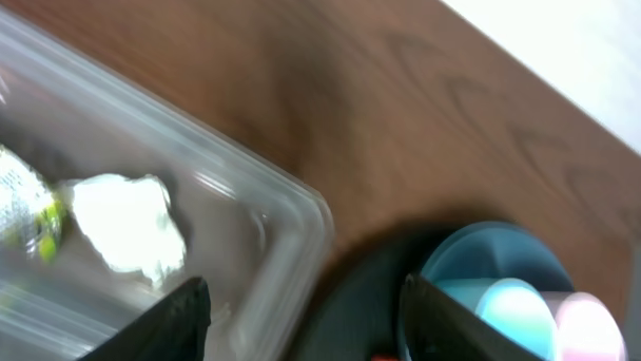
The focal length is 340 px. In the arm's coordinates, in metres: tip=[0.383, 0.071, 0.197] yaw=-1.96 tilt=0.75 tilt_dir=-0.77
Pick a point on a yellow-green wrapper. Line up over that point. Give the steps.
Yellow-green wrapper: pixel (16, 212)
Going straight down, the gripper lands at: (222, 264)
Error right in the image ≈ -0.133 m
Error up in the image ≈ 0.032 m
Image right, in the arm's axes = (cos(yaw), sin(yaw)) = (cos(-1.96), sin(-1.96)) = (-0.379, -0.925)
Image up, in the arm's axes = (-sin(yaw), cos(yaw)) = (0.925, -0.379)
Move = error right * image right + error up * image up = -0.133 * (-0.379, -0.925) + 0.032 * (0.925, -0.379) = (0.080, 0.111) m
Target = tip + move = (0.383, 0.071) + (0.080, 0.111) = (0.463, 0.182) m
Distance to move = sqrt(0.080^2 + 0.111^2) = 0.137 m
Lined up before the move (within 0.02 m)? 0.137 >= 0.02, so no
